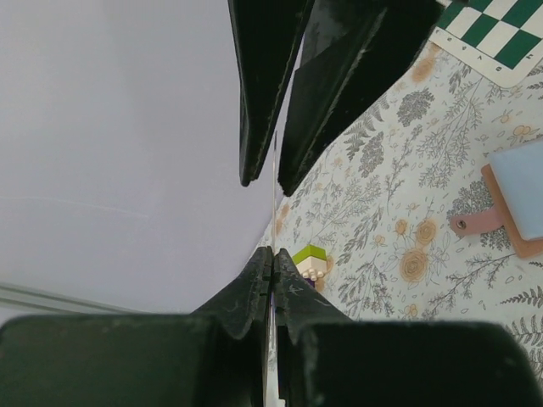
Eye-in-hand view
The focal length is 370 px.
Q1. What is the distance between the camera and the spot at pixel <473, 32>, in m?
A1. about 0.458 m

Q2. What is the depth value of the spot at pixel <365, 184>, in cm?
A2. about 54.4 cm

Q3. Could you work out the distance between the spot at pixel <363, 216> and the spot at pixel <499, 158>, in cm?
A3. about 21.1 cm

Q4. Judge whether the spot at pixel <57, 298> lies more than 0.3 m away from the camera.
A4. yes

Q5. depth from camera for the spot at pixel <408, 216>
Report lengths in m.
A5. about 0.448 m

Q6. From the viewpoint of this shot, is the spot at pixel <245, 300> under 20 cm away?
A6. yes

